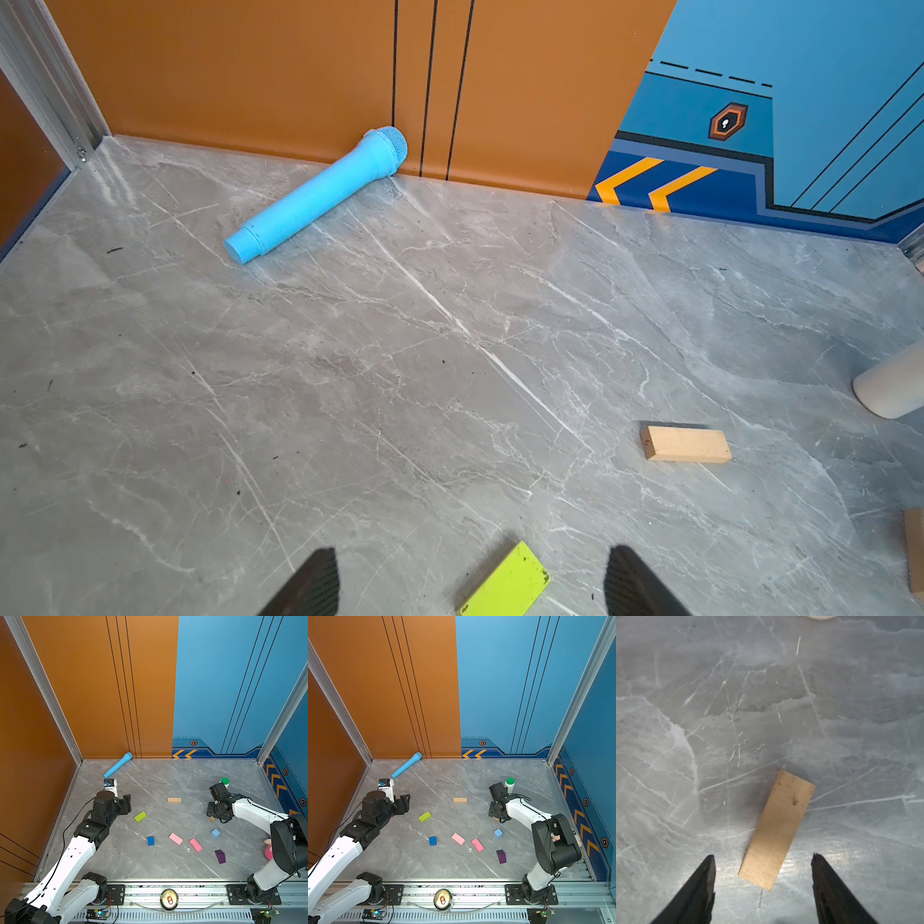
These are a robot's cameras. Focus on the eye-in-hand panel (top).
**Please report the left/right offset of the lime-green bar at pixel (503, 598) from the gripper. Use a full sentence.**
The sideways correction needed to align the end effector with the lime-green bar at pixel (503, 598) is 22 mm to the right.

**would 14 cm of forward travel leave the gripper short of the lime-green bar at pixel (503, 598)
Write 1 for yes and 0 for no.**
0

